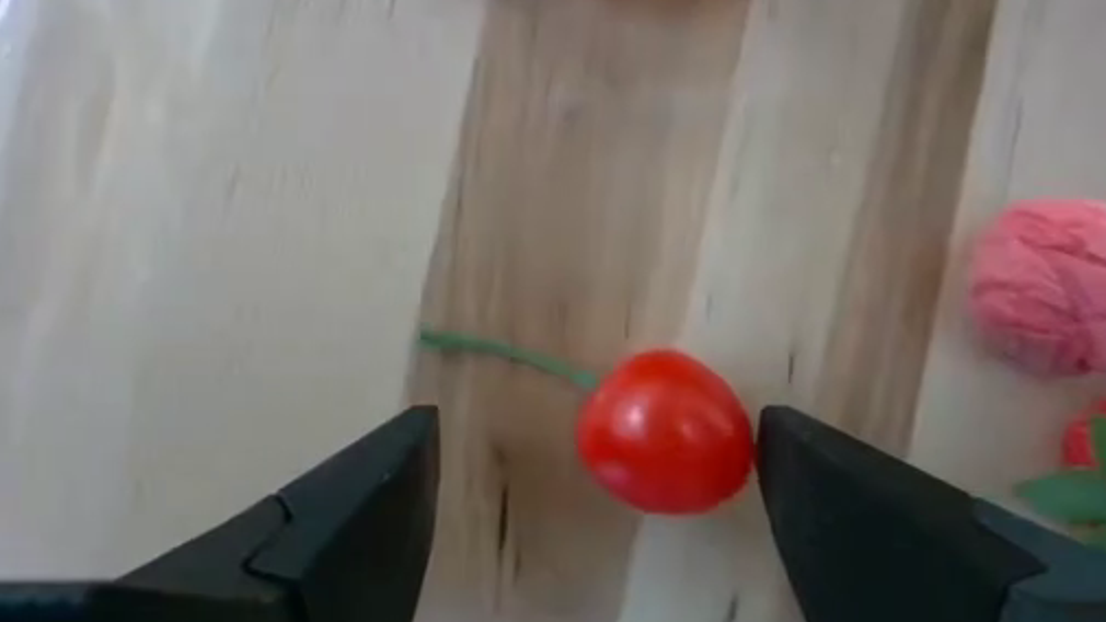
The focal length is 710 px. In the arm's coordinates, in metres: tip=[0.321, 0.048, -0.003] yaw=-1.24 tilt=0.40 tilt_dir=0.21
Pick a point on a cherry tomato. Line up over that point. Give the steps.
Cherry tomato: at (666, 447)
Going straight down, the gripper lands at: (614, 443)
Error right in the picture ≈ 0.006 m
Error up in the picture ≈ 0.000 m
Picture right, in the arm's axes = (cos(yaw), sin(yaw)) = (cos(-1.24), sin(-1.24)) = (0.325, -0.946)
Picture up, in the arm's axes = (-sin(yaw), cos(yaw)) = (0.946, 0.325)
Move = error right × picture right + error up × picture up = 0.006 × (0.325, -0.946) + 0.000 × (0.946, 0.325) = (0.002, -0.006) m
Target = tip + move = (0.321, 0.048) + (0.002, -0.006) = (0.323, 0.042) m
Length of the move = √(0.002² + (-0.006)²) = 0.006 m
Lined up to begin with (within 0.02 m)? 0.006 < 0.02, so yes
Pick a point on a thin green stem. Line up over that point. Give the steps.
Thin green stem: at (447, 342)
Going straight down, the gripper lands at: (614, 443)
Error right in the picture ≈ -0.026 m
Error up in the picture ≈ 0.015 m
Picture right, in the arm's axes = (cos(yaw), sin(yaw)) = (cos(-1.24), sin(-1.24)) = (0.325, -0.946)
Picture up, in the arm's axes = (-sin(yaw), cos(yaw)) = (0.946, 0.325)
Move = error right × picture right + error up × picture up = -0.026 × (0.325, -0.946) + 0.015 × (0.946, 0.325) = (0.006, 0.029) m
Target = tip + move = (0.321, 0.048) + (0.006, 0.029) = (0.327, 0.077) m
Length of the move = √(0.006² + 0.029²) = 0.030 m
Lined up to begin with (within 0.02 m)? 0.030 ≥ 0.02, so no
